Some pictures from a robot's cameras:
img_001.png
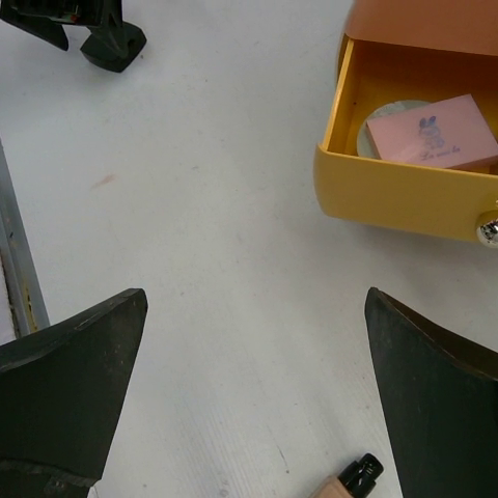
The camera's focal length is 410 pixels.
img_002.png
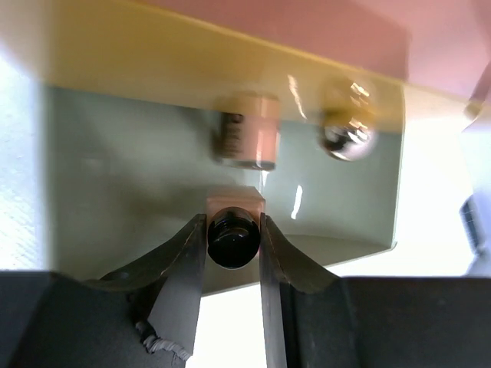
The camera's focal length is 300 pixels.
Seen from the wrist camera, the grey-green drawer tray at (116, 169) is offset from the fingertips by 83 mm left.
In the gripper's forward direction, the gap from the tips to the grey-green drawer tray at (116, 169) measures 57 mm.
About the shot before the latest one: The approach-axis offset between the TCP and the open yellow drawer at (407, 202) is 103 mm.
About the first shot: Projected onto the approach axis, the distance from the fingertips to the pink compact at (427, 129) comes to 153 mm.
